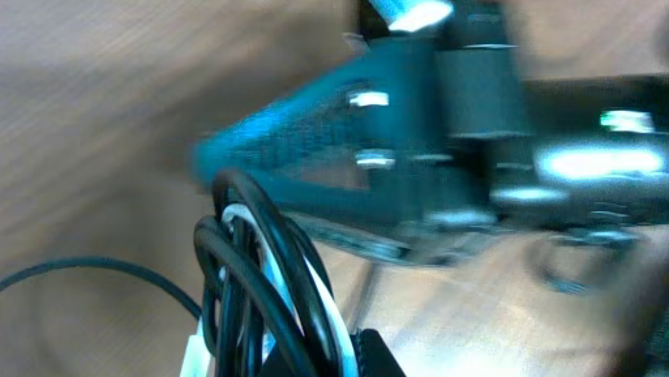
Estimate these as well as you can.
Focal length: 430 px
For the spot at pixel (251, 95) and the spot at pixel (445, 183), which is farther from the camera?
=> The spot at pixel (251, 95)
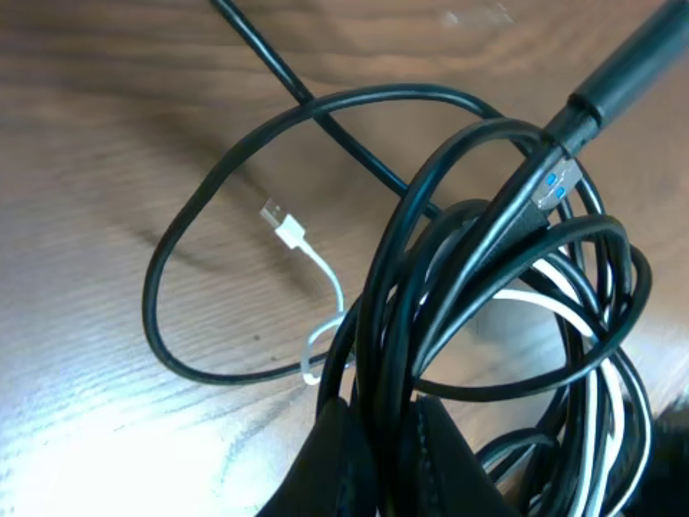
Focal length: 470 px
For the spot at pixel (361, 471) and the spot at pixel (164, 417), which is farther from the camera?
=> The spot at pixel (164, 417)
